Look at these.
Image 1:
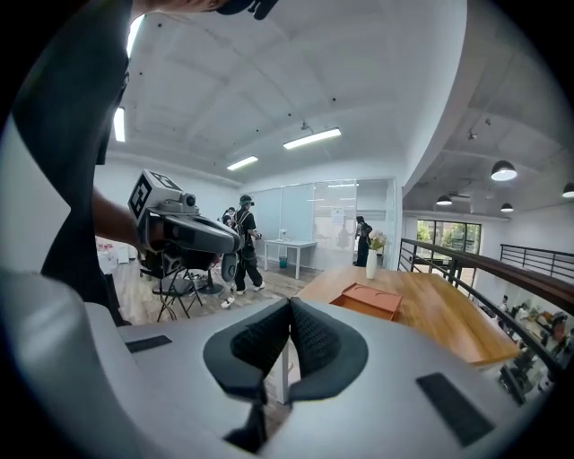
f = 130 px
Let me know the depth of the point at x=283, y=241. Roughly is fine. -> About 3.3 m.
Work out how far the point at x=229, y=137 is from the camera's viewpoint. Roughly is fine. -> About 3.3 m.
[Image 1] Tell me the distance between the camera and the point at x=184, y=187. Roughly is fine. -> About 3.8 m.
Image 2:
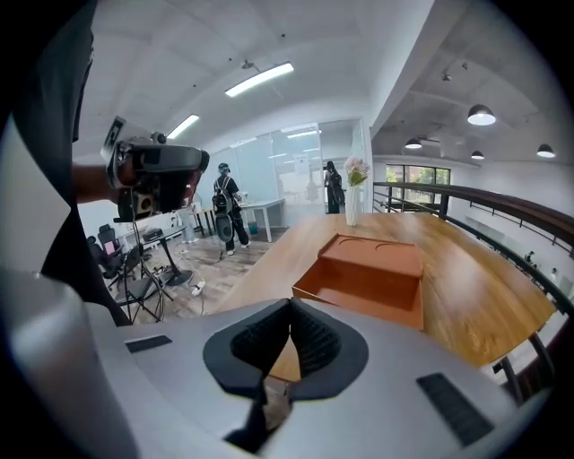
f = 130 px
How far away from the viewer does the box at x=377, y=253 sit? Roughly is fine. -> About 0.3 m.
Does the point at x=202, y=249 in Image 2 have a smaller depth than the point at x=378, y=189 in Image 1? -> Yes.
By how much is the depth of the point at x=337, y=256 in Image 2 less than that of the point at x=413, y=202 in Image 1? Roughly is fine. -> 3.7 m.
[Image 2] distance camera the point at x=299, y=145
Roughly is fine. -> About 2.8 m.
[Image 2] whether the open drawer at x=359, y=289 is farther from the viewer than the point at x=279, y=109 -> No.
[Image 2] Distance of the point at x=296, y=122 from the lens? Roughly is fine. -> About 2.6 m.
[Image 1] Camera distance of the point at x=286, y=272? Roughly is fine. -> About 3.1 m.
